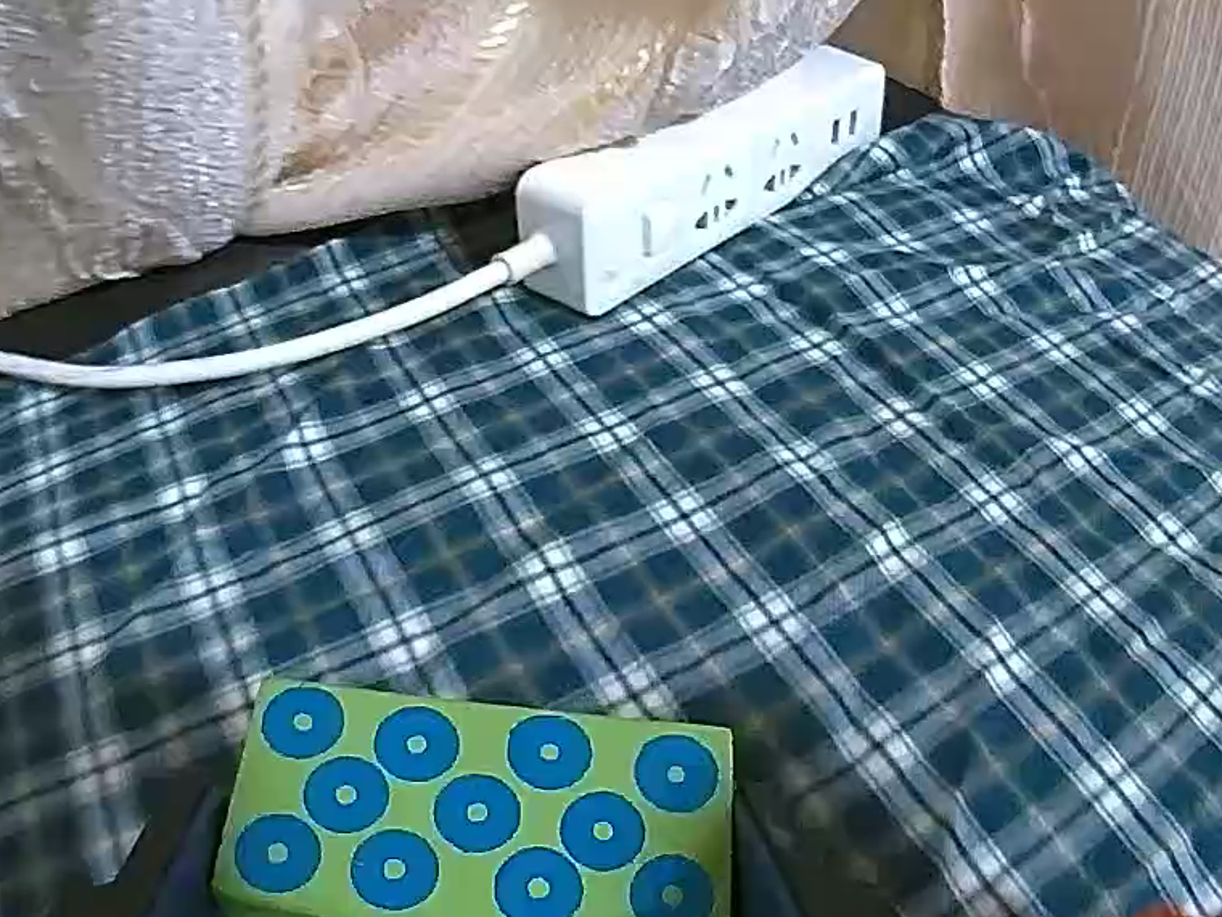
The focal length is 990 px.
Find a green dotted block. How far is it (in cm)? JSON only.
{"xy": [389, 824], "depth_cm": 11.0}
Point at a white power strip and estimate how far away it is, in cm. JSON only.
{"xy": [623, 214], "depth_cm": 29.3}
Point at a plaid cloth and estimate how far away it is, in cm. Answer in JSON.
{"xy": [1078, 599], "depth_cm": 21.0}
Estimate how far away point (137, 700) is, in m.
0.22
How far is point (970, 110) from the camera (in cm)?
44.1
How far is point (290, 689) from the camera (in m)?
0.12
